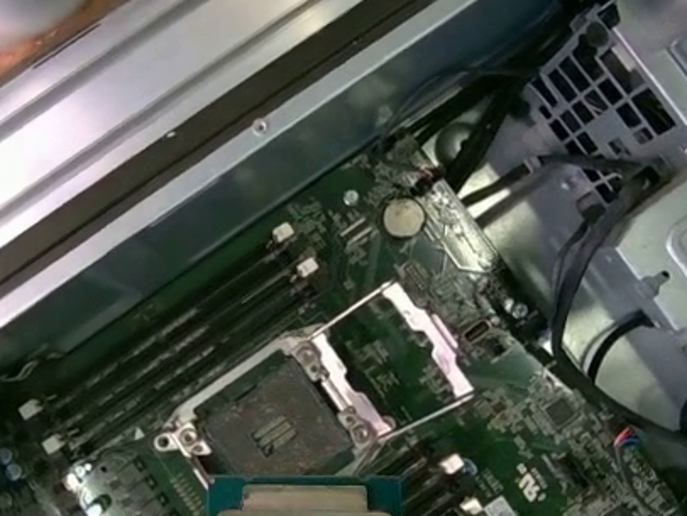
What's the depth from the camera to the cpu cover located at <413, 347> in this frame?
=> Roughly 336 mm.
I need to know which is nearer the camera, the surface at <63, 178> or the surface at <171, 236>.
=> the surface at <171, 236>
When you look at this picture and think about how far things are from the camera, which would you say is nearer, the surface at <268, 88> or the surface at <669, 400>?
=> Looks like the surface at <268, 88>.
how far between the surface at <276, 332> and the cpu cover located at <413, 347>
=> It comes to 68 mm.
